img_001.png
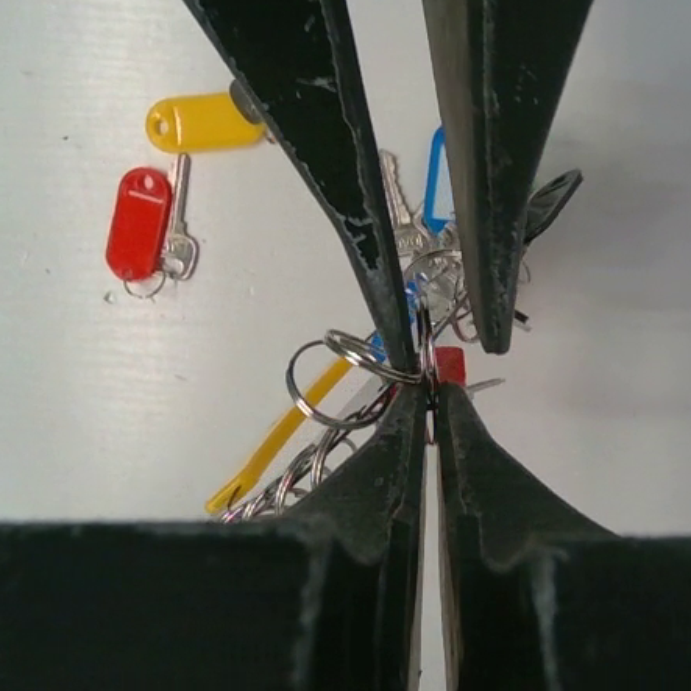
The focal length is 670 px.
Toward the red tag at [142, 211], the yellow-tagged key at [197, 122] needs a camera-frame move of 2.5 centimeters left, 3.5 centimeters down and 0.7 centimeters forward.
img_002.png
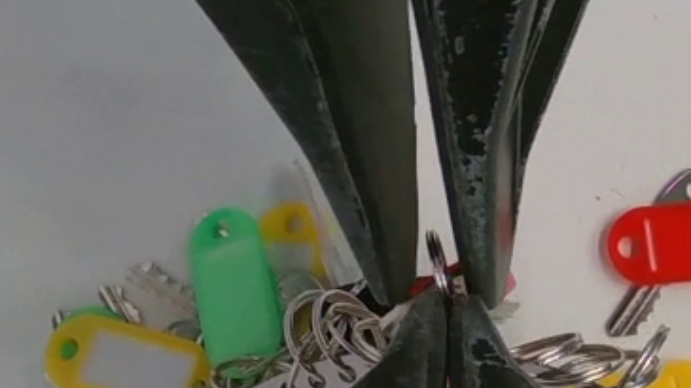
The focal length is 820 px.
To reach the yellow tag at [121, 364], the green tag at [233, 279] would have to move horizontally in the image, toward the left.
